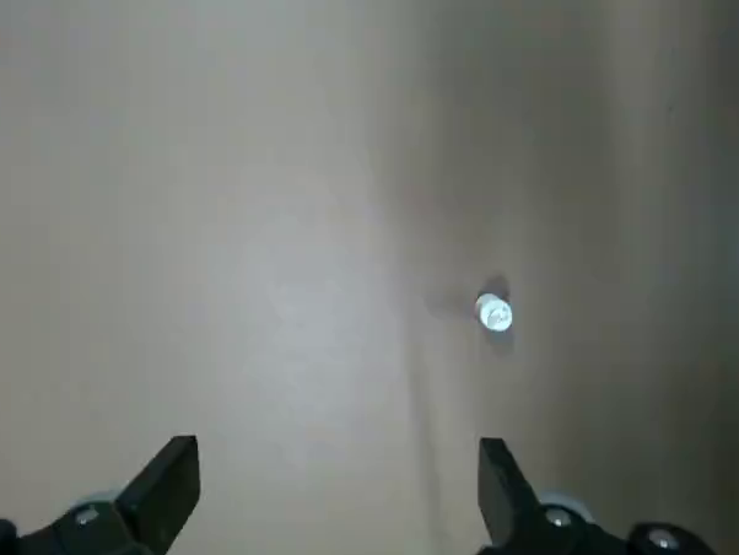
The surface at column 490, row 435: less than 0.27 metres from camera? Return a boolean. False
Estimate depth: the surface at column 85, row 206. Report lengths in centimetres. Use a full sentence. The surface at column 85, row 206 sits 54.6 centimetres from the camera.
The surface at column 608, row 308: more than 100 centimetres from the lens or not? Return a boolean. False
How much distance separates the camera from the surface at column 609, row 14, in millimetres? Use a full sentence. Along the camera's viewing axis, the surface at column 609, row 14 is 512 millimetres out.
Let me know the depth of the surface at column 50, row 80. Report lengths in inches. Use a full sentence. The surface at column 50, row 80 sits 20.6 inches from the camera.
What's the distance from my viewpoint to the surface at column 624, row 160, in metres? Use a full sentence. From the lens, the surface at column 624, row 160 is about 0.538 metres away.
